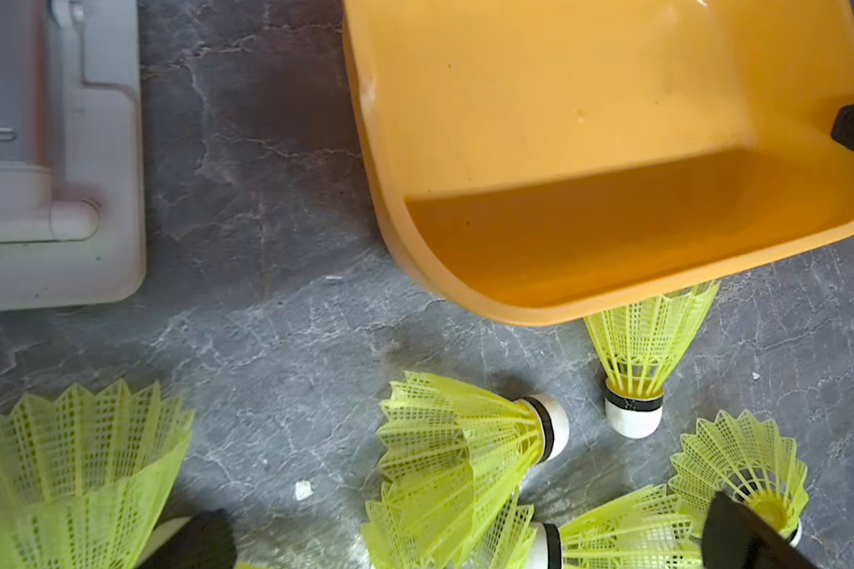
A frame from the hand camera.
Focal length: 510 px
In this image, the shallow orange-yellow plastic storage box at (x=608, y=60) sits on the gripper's right.
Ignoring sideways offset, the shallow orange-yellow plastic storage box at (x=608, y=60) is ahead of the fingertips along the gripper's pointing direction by 21.1 centimetres.
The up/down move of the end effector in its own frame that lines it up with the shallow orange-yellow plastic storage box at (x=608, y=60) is 5.0 centimetres up.
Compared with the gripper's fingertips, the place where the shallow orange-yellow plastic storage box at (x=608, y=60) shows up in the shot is higher.
